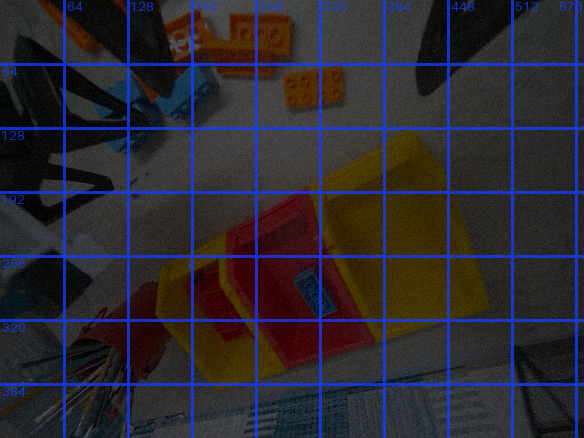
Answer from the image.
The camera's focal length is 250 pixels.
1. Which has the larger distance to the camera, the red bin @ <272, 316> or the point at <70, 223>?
the point at <70, 223>
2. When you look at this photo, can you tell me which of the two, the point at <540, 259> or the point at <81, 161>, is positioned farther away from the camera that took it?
the point at <81, 161>
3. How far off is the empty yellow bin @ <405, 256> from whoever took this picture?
approximately 12.4 inches
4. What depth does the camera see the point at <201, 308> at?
approximately 14.3 inches
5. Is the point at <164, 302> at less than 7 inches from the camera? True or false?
false
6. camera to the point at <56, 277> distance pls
approximately 6.2 inches
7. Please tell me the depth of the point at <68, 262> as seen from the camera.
approximately 6.4 inches
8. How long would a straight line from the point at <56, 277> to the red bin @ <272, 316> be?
approximately 8.6 inches
